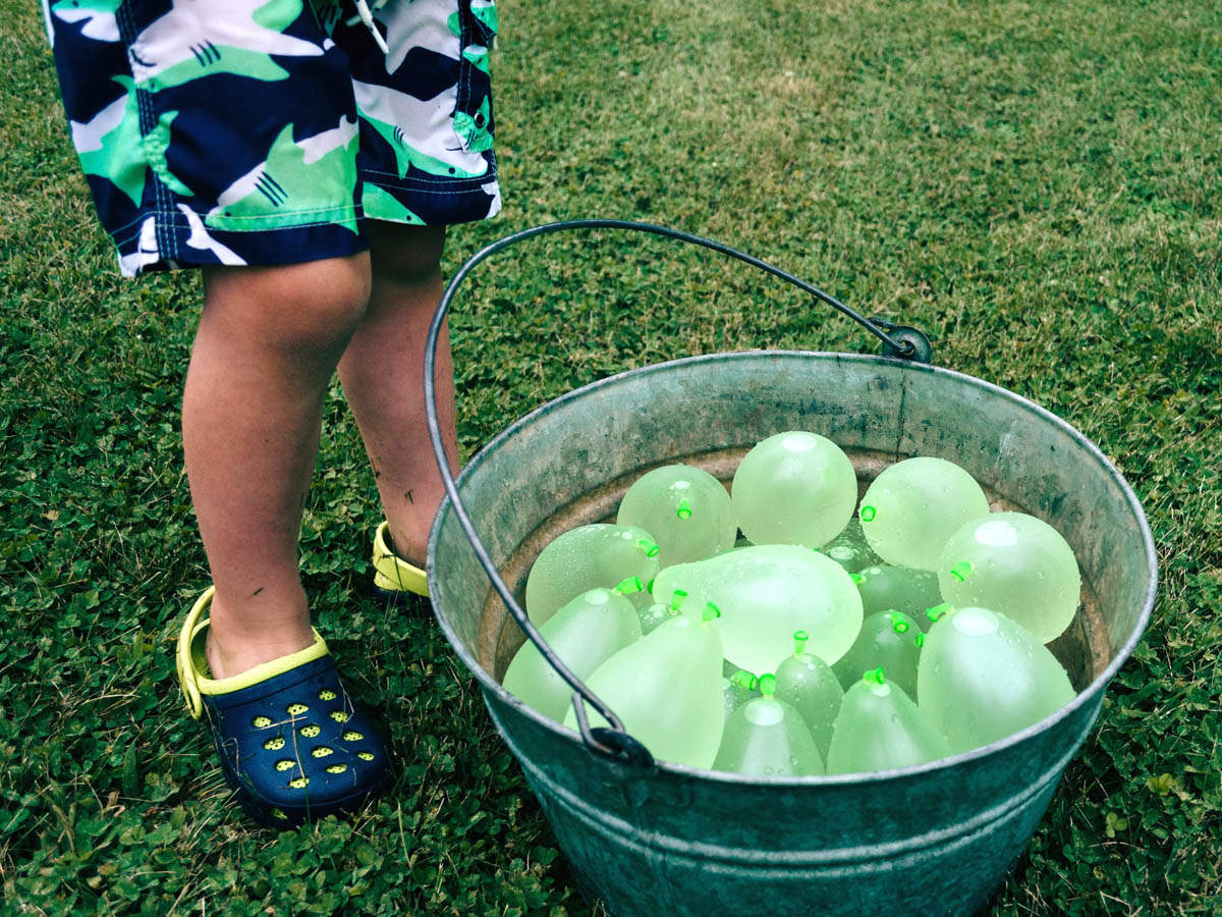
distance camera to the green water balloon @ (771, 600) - 665 mm
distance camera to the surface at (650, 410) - 800 mm
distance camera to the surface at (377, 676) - 786 mm
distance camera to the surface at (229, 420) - 633 mm
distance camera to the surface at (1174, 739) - 735 mm
